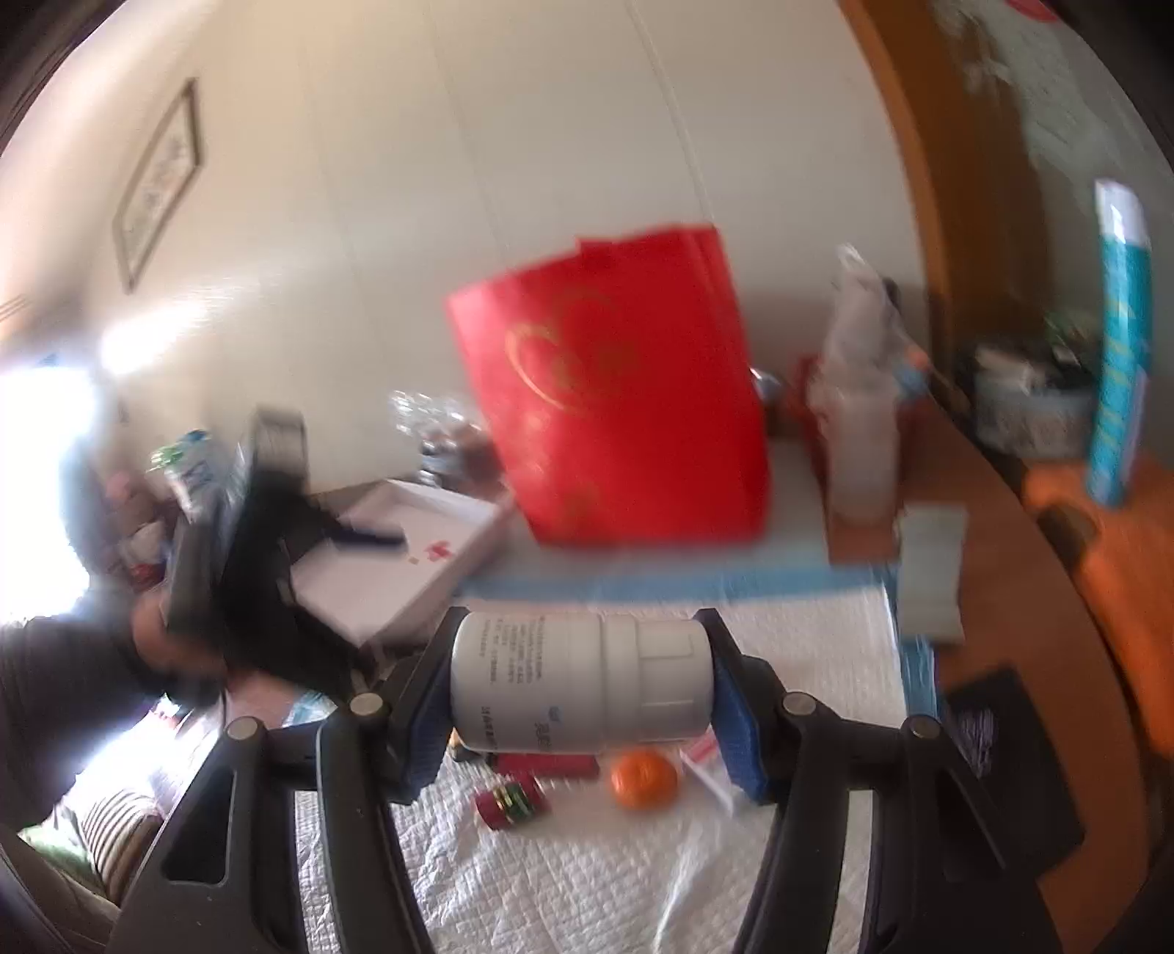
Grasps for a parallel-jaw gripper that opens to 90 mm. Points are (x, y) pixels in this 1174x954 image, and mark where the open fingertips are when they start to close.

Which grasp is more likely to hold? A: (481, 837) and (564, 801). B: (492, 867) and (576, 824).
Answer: A

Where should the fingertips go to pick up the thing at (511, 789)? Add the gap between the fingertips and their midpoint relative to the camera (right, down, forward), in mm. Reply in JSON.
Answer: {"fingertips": [[476, 832], [566, 790]], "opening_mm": 69, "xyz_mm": [-41, 207, 241]}

